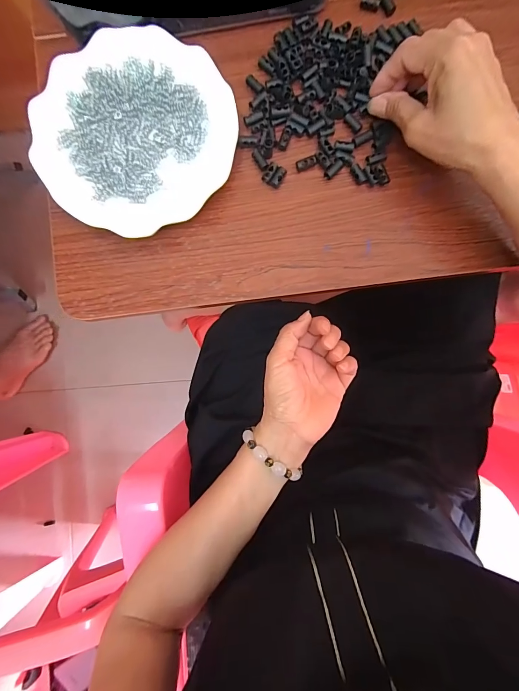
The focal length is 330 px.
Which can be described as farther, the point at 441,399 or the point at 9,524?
the point at 9,524

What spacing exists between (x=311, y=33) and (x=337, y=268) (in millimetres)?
229

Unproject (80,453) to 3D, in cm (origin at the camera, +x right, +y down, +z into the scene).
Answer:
(-44.3, 26.7, 81.7)

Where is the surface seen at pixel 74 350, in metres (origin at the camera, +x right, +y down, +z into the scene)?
(-0.476, 0.013, 0.847)

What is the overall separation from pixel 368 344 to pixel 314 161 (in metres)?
0.267

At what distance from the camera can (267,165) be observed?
1.027ft

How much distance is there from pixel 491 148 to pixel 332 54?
0.590ft

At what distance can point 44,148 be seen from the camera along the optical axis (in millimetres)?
300

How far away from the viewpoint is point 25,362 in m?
0.786

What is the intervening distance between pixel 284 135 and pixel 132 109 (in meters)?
0.147

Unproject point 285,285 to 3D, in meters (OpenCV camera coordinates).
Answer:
(0.026, -0.059, 0.325)

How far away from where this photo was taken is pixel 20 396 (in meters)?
0.810

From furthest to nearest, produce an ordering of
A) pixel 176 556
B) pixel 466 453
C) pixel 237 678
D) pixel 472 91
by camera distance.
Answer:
1. pixel 466 453
2. pixel 176 556
3. pixel 472 91
4. pixel 237 678

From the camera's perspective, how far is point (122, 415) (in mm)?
874

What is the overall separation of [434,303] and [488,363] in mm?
104

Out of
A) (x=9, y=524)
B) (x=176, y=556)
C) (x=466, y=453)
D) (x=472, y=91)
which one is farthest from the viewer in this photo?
(x=9, y=524)

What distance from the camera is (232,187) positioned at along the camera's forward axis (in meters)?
0.321

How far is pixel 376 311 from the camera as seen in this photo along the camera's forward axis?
18.92 inches

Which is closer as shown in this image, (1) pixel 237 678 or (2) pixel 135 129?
(1) pixel 237 678

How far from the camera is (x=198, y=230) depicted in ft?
1.055

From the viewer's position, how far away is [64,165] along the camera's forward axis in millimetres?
305

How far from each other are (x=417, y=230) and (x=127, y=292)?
285 millimetres

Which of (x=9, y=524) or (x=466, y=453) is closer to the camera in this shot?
(x=466, y=453)
